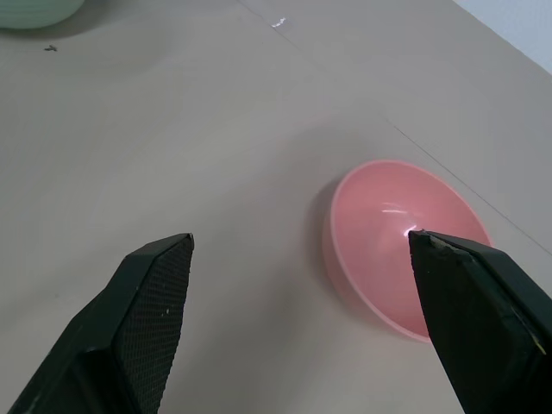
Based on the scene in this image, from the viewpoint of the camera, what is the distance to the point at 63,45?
0.914 ft

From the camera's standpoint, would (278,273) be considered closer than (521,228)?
Yes

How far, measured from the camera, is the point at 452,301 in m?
0.076

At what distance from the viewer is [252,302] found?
0.771 feet

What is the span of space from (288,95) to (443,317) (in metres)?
0.307

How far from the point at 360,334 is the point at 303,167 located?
14.8 centimetres

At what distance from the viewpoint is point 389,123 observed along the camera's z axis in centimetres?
38.9

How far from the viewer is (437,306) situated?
8.3cm

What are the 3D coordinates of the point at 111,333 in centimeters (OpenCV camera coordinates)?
(-2.7, 2.2, 5.7)

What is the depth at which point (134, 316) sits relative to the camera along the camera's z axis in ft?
0.207

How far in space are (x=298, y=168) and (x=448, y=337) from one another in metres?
0.239

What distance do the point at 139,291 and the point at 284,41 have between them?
386mm

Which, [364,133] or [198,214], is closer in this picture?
[198,214]

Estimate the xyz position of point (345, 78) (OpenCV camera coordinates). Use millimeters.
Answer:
(87, -151, 399)

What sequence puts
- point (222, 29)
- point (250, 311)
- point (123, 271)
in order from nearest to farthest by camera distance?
1. point (123, 271)
2. point (250, 311)
3. point (222, 29)

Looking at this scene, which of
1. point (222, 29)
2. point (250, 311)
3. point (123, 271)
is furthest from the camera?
point (222, 29)

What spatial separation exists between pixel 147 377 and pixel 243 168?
232 mm

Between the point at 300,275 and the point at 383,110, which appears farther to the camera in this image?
the point at 383,110

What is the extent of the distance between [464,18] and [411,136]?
0.378 m

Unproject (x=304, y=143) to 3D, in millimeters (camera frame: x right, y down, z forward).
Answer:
(32, -60, 326)

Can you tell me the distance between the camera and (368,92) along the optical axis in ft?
1.323

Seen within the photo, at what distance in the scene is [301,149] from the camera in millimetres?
321

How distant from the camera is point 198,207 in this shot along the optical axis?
25.8 centimetres
